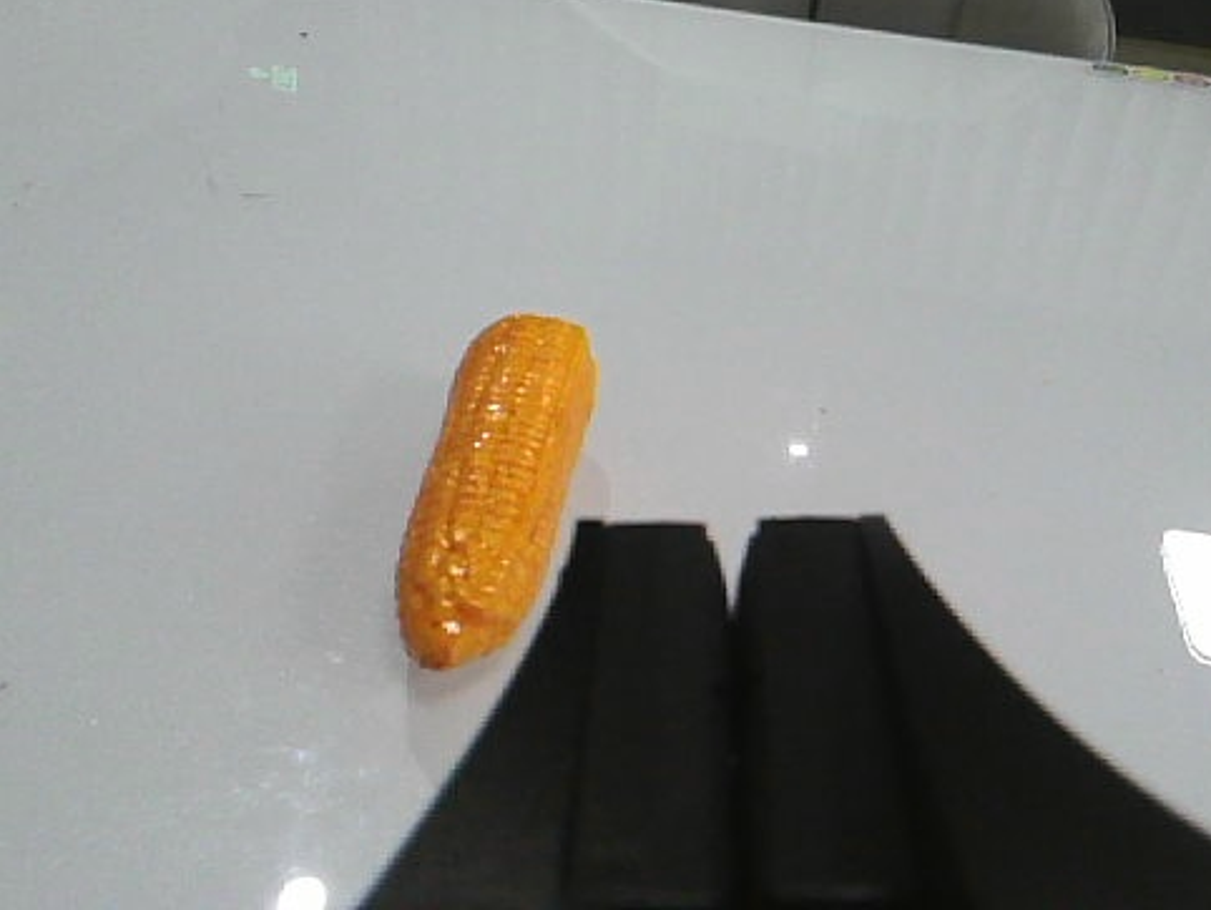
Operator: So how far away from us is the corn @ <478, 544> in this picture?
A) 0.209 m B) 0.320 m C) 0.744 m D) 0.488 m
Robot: B
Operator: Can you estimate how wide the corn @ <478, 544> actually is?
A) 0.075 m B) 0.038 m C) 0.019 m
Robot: B
